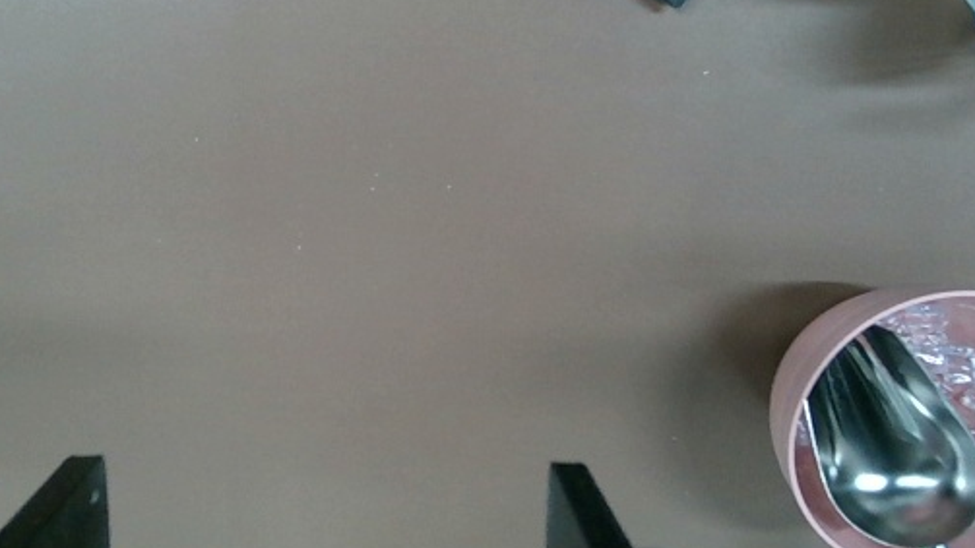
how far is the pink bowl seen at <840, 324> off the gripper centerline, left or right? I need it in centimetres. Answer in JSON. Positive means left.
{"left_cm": -31.2}
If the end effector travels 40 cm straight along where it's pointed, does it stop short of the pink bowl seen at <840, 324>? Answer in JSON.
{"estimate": false}
